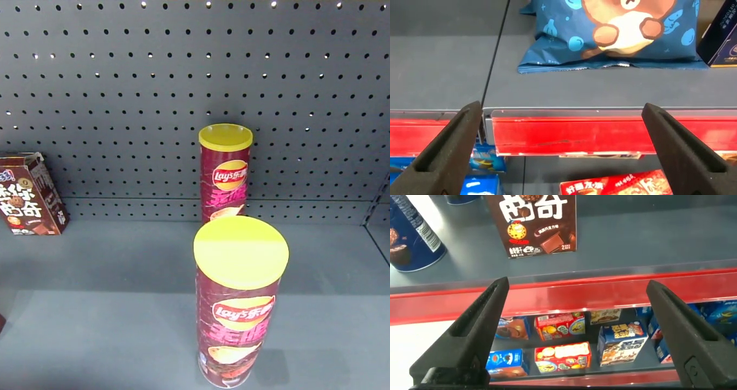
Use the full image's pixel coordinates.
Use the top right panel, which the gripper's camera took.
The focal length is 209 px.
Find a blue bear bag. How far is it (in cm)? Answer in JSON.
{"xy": [614, 32], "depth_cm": 19.4}
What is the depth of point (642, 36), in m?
0.196
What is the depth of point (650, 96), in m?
0.207
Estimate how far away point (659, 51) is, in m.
0.213
